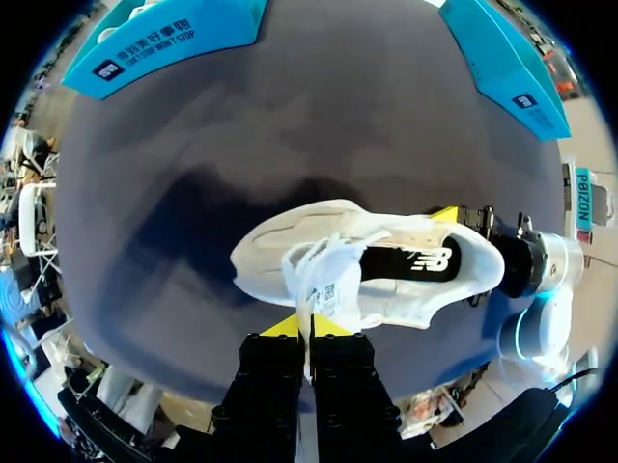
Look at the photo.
what is distance of the point at [392, 273] to the camera
[A] 38.3 cm
[B] 21.1 cm
[B] 21.1 cm
If you stretched a string from the point at [392, 273] straight to the point at [332, 340], how long would it be?
[A] 3.5 cm
[B] 1.7 cm
[C] 15.1 cm
[D] 7.3 cm
[C] 15.1 cm
What's nearer the camera in this picture, the point at [381, 125] or the point at [332, 340]?
[A] the point at [332, 340]
[B] the point at [381, 125]
[A] the point at [332, 340]
What's the range from the camera to the point at [298, 334]?
[A] 4.0 cm
[B] 9.4 cm
[C] 6.1 cm
[D] 14.4 cm
[B] 9.4 cm
Compare the depth of the point at [282, 146] and the point at [441, 345]; which is closer to the camera?
[A] the point at [282, 146]
[B] the point at [441, 345]
[A] the point at [282, 146]
